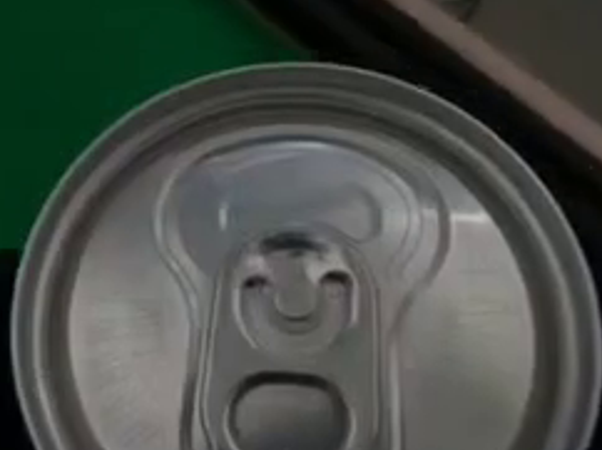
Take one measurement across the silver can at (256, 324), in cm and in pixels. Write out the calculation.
Physical size: about 5.6 cm
Endpoints: (13, 327), (598, 322)
Size in pixels = sqrt((598 - 13)^2 + (327 - 322)^2) = 585 px
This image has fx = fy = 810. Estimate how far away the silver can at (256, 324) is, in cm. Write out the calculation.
Distance = focal length * physical size / size in pixels = 810 * 5.6 / 585 = 7.8 cm
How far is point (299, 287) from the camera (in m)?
0.079
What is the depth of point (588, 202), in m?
0.196
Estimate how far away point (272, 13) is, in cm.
25.2
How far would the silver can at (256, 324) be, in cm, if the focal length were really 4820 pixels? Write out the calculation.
Distance = focal length * physical size / size in pixels = 4820 * 5.6 / 585 = 46.1 cm
